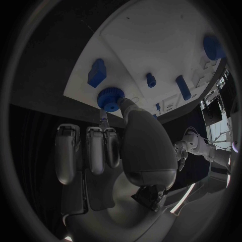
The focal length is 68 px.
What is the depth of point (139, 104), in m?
0.194
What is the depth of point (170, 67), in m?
0.075
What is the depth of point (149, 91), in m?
0.127
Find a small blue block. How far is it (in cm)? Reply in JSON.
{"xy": [97, 72], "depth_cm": 6.2}
